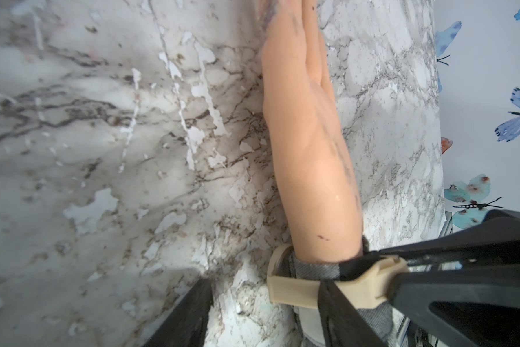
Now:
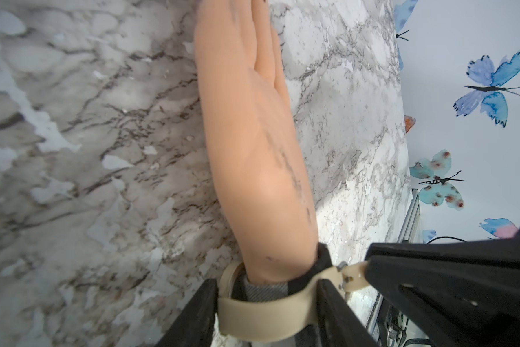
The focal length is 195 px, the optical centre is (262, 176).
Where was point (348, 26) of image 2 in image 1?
[395, 52]
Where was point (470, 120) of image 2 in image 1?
[512, 146]
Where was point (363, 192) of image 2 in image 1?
[400, 204]
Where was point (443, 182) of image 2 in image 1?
[480, 208]
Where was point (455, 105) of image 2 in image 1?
[497, 130]
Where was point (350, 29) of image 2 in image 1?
[397, 55]
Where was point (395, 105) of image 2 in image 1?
[432, 126]
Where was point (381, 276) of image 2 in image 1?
moved
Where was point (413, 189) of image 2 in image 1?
[447, 212]
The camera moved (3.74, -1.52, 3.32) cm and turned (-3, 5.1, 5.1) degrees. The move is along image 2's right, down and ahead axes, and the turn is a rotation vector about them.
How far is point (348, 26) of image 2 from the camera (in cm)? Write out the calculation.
Match in image 1: (395, 52)
Lens distortion: small, but non-square pixels can throw off triangulation
Depth ≈ 23.9 cm
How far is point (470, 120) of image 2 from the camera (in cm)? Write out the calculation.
Match in image 1: (512, 146)
Lens distortion: small
Without the rotation = (512, 146) rotated by (3, -5.1, -5.1) degrees = (470, 119)
Disparity in y = 119 − 120 = -1 px, too small to triangulate
Depth ≈ 43.4 cm
